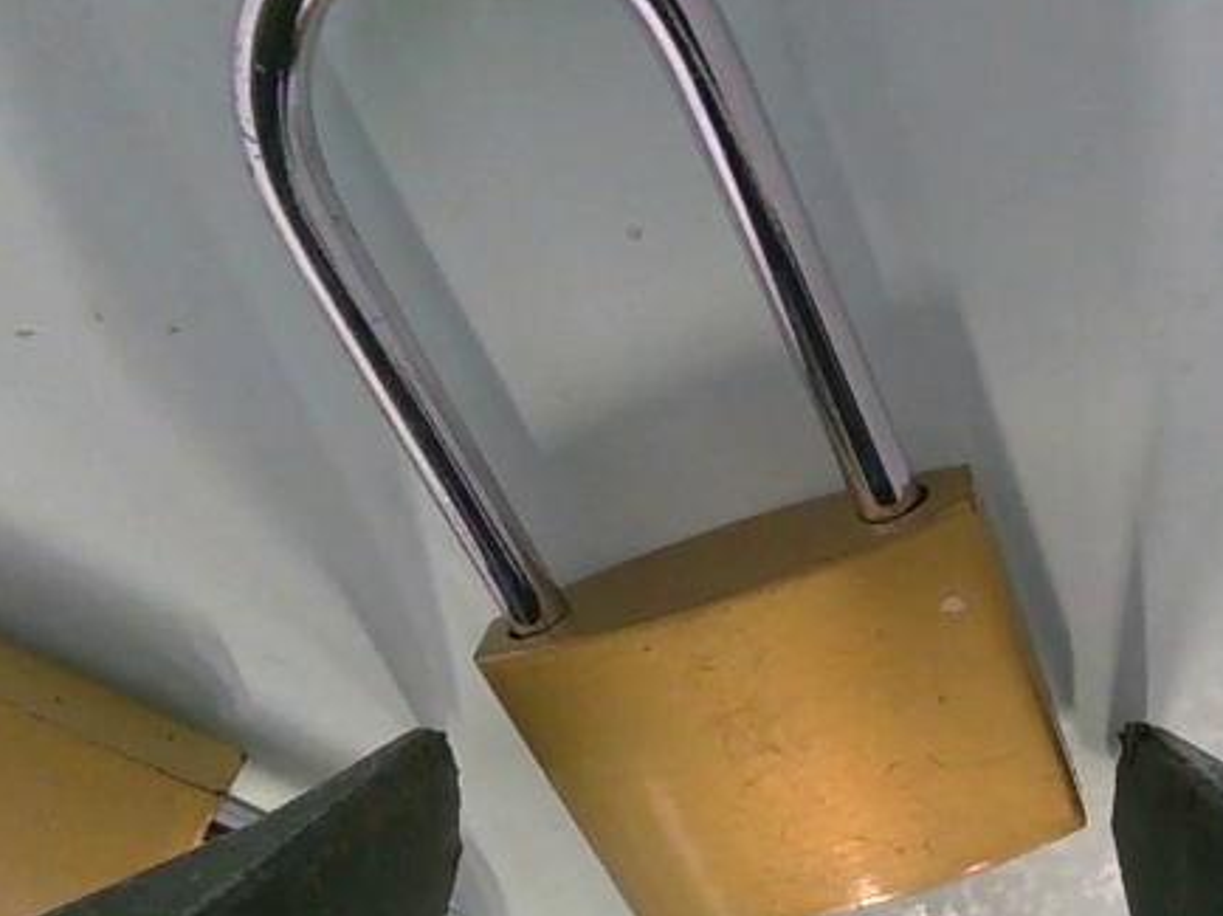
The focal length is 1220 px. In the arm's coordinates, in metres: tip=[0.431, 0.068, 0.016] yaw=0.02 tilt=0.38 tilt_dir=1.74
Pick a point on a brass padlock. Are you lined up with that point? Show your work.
Brass padlock: at (776, 703)
Spot straight below the gripper: (786, 750)
Gap right in the picture ~ 0.000 m
Gap up in the picture ~ 0.019 m
Picture right, in the arm's axes = (cos(yaw), sin(yaw)) = (cos(0.02), sin(0.02)) = (1.000, 0.020)
Picture up, in the arm's axes = (-sin(yaw), cos(yaw)) = (-0.020, 1.000)
Move = gap right * picture right + gap up * picture up = 0.000 * (1.000, 0.020) + 0.019 * (-0.020, 1.000) = (0.000, 0.019) m
Goal = tip + move = (0.431, 0.068) + (0.000, 0.019) = (0.431, 0.087) m
Distance to move = sqrt(0.000**2 + 0.019**2) = 0.019 m
Lined up (within 0.02 m)? 0.019 < 0.02, so yes
